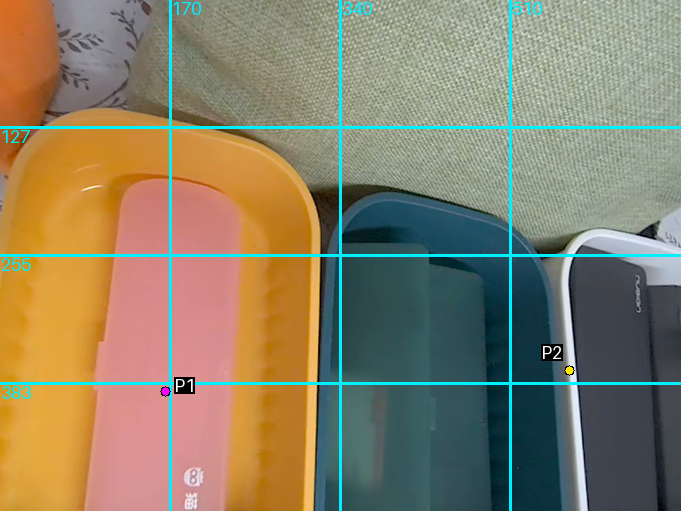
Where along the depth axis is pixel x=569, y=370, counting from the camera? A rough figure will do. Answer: 0.34 metres.
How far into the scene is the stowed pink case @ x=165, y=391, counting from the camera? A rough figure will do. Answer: Around 0.27 metres.
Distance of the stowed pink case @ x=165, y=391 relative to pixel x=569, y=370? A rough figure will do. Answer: The distance is about 0.25 metres.
